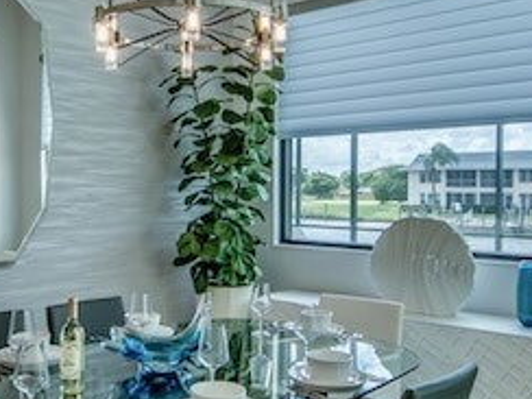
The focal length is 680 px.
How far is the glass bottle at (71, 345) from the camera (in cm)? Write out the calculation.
Endpoints: (74, 296), (72, 395)
Actual span ≈ 31.1 cm
Span in pixels = √((74 - 72)² + (395 - 296)²) = 99 px
Distance from the camera = focal length · actual span / span in pixels = 680 · 31.1 / 99 = 213.6 cm
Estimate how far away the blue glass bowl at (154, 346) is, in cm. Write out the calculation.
Endpoints: (110, 347), (198, 341)
Actual span ≈ 30.8 cm
Span in pixels = √((198 - 110)² + (347 - 341)²) = 88 px
Distance from the camera = focal length · actual span / span in pixels = 680 · 30.8 / 88 = 238.0 cm
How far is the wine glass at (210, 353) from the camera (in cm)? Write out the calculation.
Endpoints: (212, 321), (212, 380)
Actual span ≈ 21.5 cm
Span in pixels = 380 - 321 = 59 px
Distance from the camera = focal length · actual span / span in pixels = 680 · 21.5 / 59 = 247.8 cm
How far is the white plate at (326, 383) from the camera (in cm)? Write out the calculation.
Endpoints: (289, 374), (363, 381)
Actual span ≈ 24.4 cm
Span in pixels = √((363 - 289)² + (381 - 374)²) = 74 px
Distance from the camera = focal length · actual span / span in pixels = 680 · 24.4 / 74 = 224.2 cm
